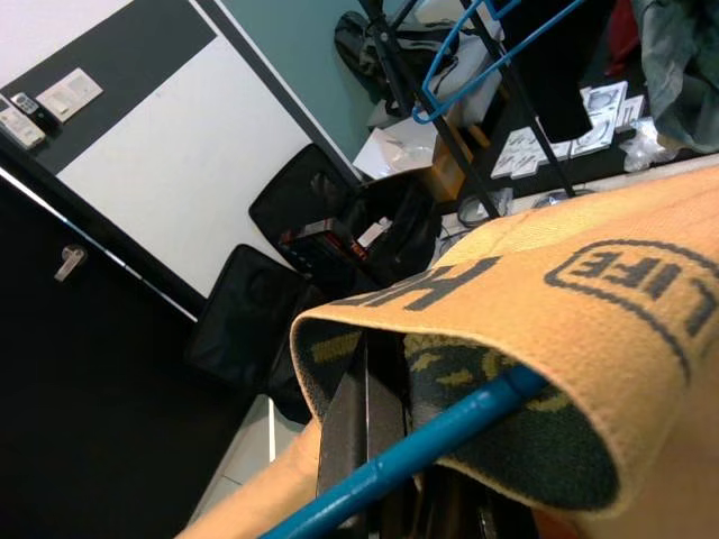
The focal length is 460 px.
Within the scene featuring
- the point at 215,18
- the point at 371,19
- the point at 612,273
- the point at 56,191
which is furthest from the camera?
the point at 215,18

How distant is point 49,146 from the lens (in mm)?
1126

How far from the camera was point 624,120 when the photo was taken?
1.280m

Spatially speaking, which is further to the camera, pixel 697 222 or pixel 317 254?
pixel 317 254

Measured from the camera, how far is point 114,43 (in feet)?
4.031

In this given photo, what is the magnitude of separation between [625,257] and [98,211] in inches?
52.63

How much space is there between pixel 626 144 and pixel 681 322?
135.6cm

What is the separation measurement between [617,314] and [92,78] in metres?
1.442

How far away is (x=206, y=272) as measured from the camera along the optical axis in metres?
1.355

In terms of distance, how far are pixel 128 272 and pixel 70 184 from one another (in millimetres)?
289

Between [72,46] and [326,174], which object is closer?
[72,46]

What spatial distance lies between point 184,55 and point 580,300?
5.042 ft

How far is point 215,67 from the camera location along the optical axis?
4.627 ft

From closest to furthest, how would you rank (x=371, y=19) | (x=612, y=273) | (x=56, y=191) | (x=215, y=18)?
(x=612, y=273) < (x=371, y=19) < (x=56, y=191) < (x=215, y=18)

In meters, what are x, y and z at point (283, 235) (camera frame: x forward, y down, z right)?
(1.477, -0.094, -0.247)

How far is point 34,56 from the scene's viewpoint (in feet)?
3.661

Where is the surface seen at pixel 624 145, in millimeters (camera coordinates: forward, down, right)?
(1207, -317, 706)

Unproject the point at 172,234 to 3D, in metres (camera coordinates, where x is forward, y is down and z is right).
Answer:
(1.302, -0.086, -0.538)

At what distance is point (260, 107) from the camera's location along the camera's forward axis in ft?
4.951

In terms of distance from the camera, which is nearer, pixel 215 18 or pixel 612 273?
pixel 612 273

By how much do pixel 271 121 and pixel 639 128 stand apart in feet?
3.594

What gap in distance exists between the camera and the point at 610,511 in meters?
0.068

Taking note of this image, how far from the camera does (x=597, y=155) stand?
129.1cm
